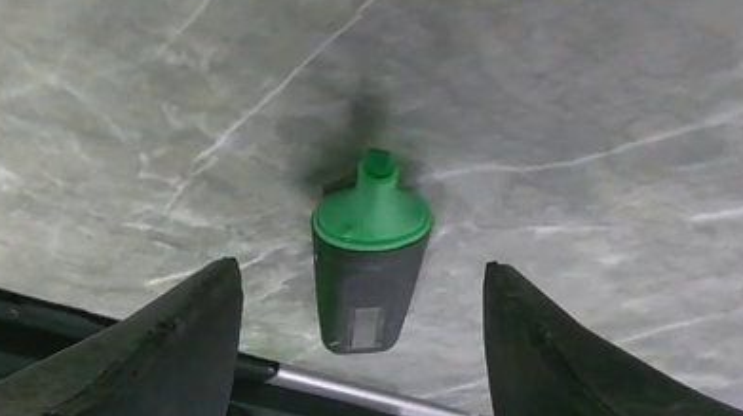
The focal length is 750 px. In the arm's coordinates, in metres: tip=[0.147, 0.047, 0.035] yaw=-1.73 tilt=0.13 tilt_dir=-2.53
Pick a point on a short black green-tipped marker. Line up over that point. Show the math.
Short black green-tipped marker: pixel (373, 226)
Spot straight below the gripper: (352, 194)
Error right in the picture ≈ 0.004 m
Error up in the picture ≈ -0.006 m
Picture right, in the arm's axes = (cos(yaw), sin(yaw)) = (cos(-1.73), sin(-1.73)) = (-0.159, -0.987)
Picture up, in the arm's axes = (-sin(yaw), cos(yaw)) = (0.987, -0.159)
Move = error right * picture right + error up * picture up = 0.004 * (-0.159, -0.987) + (-0.006) * (0.987, -0.159) = (-0.007, -0.003) m
New position = tip + move = (0.147, 0.047) + (-0.007, -0.003) = (0.140, 0.044) m
Distance to move = sqrt((-0.007)^2 + (-0.003)^2) = 0.008 m
Lined up before moving (within 0.02 m)? 0.008 < 0.02, so yes
